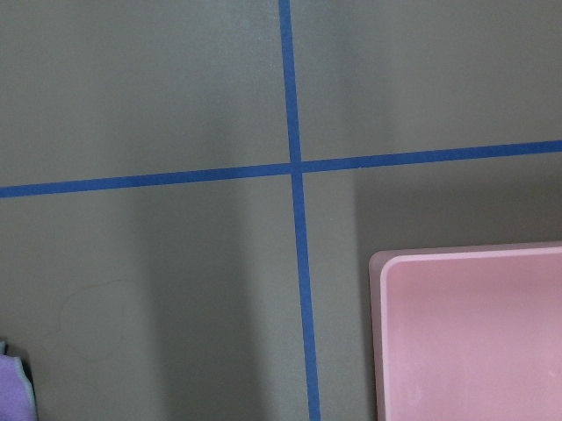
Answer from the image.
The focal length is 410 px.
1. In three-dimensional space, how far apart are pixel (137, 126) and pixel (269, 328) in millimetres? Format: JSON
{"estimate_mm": 219}
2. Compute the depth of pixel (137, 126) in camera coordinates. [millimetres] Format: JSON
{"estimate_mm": 371}
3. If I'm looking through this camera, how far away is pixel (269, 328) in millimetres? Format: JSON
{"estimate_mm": 367}
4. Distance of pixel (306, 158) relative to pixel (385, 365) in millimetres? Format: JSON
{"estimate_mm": 184}
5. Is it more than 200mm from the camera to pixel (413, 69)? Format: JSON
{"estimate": true}
